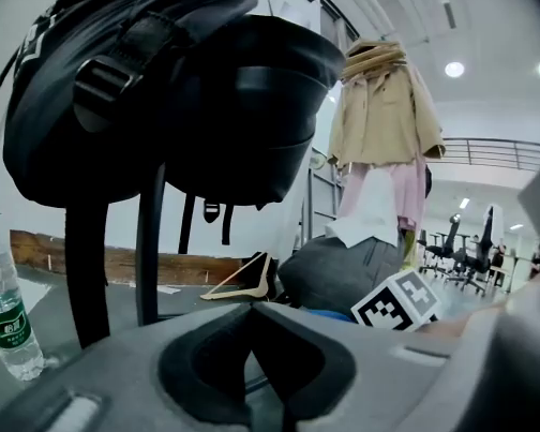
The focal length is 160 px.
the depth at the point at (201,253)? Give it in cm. 66.5 centimetres
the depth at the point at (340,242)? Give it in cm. 44.5 centimetres
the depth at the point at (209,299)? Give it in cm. 56.7 centimetres
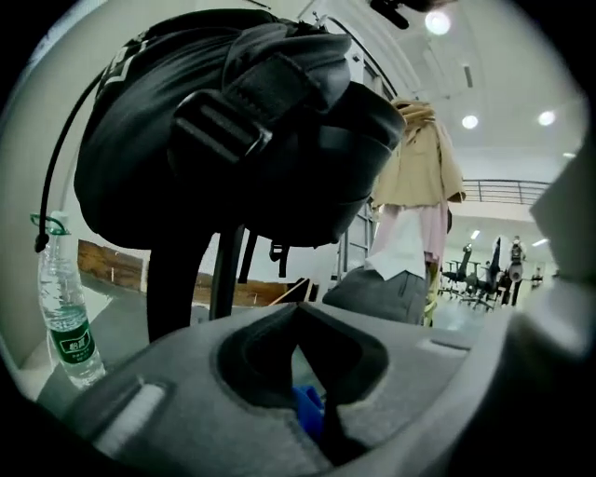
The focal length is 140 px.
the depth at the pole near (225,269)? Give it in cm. 13.0 centimetres
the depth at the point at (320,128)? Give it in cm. 13.1 centimetres
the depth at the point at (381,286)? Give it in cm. 37.2 centimetres
